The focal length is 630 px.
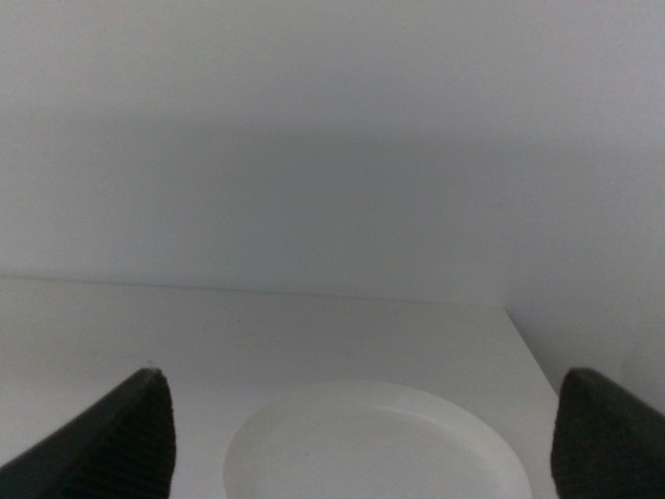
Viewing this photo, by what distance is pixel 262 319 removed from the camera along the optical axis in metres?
0.608

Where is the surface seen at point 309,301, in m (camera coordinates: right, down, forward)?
(-0.024, 0.055, 0.660)

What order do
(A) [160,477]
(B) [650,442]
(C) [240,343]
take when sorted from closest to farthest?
(B) [650,442], (A) [160,477], (C) [240,343]

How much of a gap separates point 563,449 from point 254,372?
42.4 centimetres

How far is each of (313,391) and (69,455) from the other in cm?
38.7

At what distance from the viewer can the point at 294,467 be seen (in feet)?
1.323

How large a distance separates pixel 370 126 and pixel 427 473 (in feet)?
1.109

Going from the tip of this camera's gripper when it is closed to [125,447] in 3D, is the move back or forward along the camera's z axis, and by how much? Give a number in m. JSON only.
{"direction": "back", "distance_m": 0.024}

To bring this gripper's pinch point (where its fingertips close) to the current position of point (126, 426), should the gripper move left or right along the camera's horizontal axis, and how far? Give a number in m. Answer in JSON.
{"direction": "left", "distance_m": 0.038}

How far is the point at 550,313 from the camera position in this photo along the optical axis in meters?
0.693

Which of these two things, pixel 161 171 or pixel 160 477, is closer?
pixel 160 477

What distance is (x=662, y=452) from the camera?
0.086 meters

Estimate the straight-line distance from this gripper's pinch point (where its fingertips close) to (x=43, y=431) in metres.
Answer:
0.377

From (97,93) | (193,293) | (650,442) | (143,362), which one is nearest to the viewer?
(650,442)

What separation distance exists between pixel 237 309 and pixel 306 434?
0.213 meters

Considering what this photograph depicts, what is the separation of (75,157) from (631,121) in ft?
1.802

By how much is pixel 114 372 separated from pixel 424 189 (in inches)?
13.41

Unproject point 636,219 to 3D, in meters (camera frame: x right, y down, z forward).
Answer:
(0.317, -0.031, 0.656)

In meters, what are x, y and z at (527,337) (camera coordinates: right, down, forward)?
(0.218, 0.098, 0.702)

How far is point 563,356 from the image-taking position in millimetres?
712

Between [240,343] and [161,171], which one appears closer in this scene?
[240,343]

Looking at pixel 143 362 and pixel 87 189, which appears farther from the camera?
pixel 87 189

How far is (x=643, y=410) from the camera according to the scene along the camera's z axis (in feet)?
0.321

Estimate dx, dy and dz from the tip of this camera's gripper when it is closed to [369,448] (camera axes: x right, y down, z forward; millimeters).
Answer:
(18, 104, 310)

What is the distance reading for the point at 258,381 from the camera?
1.664ft

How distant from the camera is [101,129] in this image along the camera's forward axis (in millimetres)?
616

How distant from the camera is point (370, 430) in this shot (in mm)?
446
